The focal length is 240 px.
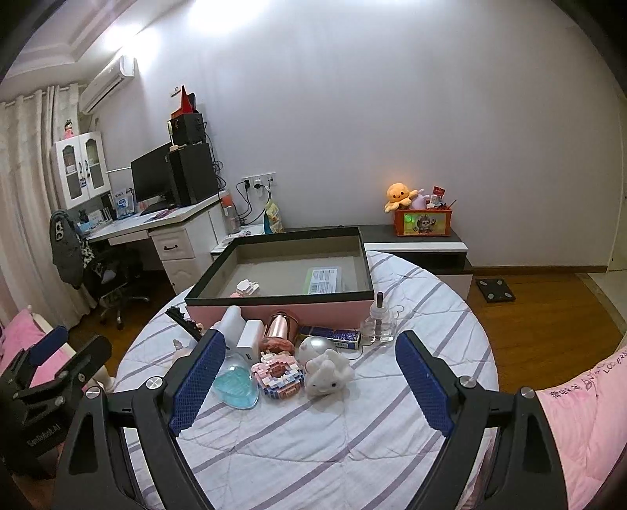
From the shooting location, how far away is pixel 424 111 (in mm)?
1086

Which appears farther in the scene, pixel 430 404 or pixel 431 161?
pixel 431 161

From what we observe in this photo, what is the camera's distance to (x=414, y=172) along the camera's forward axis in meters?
1.295

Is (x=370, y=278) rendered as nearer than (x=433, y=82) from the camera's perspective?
Yes

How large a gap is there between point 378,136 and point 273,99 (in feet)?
2.242

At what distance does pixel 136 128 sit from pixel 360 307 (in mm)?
2296

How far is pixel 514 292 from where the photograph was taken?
1.254 metres

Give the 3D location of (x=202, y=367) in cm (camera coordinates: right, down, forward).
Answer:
(-4.2, 3.9, 8.4)

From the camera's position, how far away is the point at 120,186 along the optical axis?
1752 millimetres

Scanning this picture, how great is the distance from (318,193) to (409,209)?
1.904 ft

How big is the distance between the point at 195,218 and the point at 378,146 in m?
1.153

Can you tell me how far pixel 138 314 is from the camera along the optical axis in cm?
162.0

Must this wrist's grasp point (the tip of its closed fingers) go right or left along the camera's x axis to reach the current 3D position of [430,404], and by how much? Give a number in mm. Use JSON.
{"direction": "right", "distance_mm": 43}

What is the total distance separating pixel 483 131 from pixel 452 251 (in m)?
0.851

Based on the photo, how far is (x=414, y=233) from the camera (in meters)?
1.275

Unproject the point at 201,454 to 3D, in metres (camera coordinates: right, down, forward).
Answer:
(-0.110, 0.188, 0.174)

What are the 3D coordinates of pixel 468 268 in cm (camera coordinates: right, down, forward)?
(87.8, -0.2, 112.4)

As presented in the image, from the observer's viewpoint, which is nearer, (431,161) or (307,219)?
(431,161)

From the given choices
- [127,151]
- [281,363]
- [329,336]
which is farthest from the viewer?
[127,151]

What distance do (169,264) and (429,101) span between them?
1.861 metres

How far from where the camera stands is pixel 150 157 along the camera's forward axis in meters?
1.378

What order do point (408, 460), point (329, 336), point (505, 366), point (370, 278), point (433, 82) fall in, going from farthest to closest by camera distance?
point (433, 82) > point (505, 366) > point (370, 278) > point (329, 336) > point (408, 460)

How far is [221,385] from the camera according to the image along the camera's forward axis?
0.844ft

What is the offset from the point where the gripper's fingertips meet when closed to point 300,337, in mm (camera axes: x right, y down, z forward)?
(-12, 54, 185)

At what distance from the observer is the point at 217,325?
1.008 feet

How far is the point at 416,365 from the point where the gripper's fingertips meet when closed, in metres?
0.061

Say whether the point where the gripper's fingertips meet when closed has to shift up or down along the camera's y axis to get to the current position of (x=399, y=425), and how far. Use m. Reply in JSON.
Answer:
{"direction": "down", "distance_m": 0.114}
